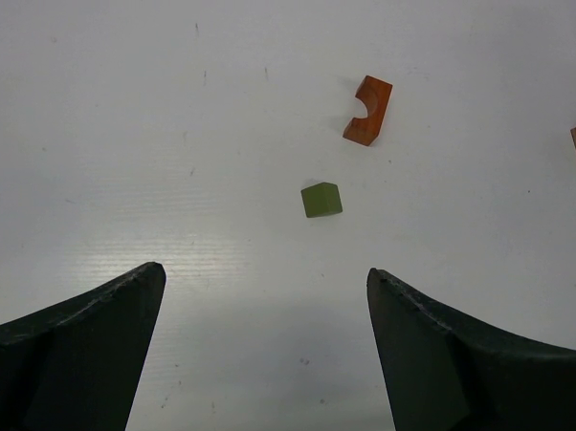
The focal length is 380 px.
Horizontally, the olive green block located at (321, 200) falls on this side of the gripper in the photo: right
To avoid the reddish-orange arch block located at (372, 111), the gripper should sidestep left.
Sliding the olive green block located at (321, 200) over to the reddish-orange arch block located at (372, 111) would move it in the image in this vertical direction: up.
